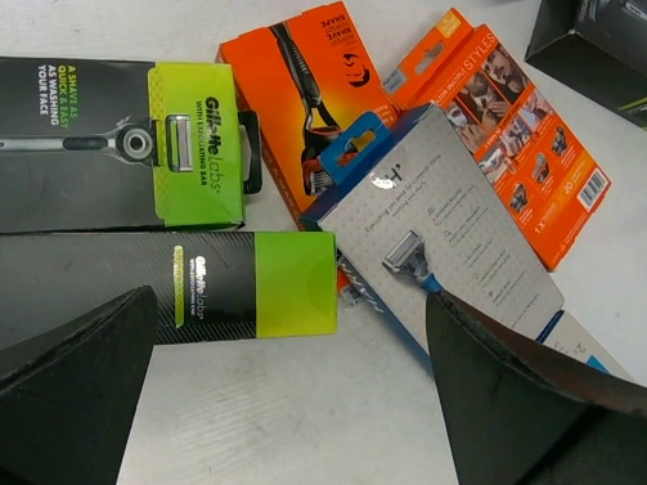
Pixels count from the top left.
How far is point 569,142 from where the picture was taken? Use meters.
The camera is 0.409 m from point 569,142.
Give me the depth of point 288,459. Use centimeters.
About 35.1 cm.
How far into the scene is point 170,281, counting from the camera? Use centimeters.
Around 24.1 cm.
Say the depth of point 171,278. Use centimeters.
Roughly 24.1 cm from the viewpoint.
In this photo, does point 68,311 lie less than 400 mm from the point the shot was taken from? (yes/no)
yes
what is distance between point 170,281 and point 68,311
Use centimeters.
About 4.7 cm apart.
